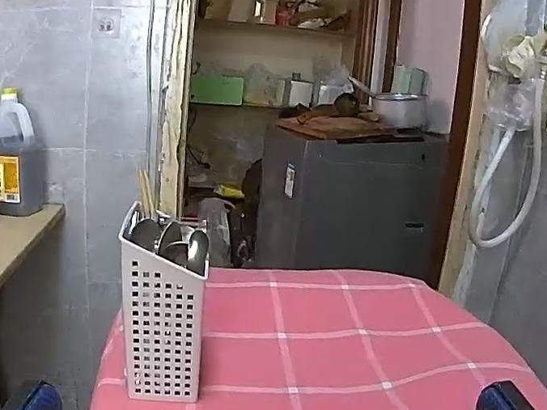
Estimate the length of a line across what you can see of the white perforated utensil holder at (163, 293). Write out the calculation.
Physical size ≈ 7.1 cm
Edges: (122, 303), (201, 303)
Apparent size = 201 - 122 = 79 px
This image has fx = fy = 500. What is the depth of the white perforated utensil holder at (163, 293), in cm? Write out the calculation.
Depth = focal length × physical size / apparent size = 500 × 7.1 / 79 = 44.9 cm
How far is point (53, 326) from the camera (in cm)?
109.3
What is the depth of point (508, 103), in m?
0.944
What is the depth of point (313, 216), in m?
1.469
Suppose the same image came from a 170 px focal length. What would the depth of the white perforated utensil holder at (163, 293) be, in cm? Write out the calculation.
Depth = focal length × physical size / apparent size = 170 × 7.1 / 79 = 15.3 cm
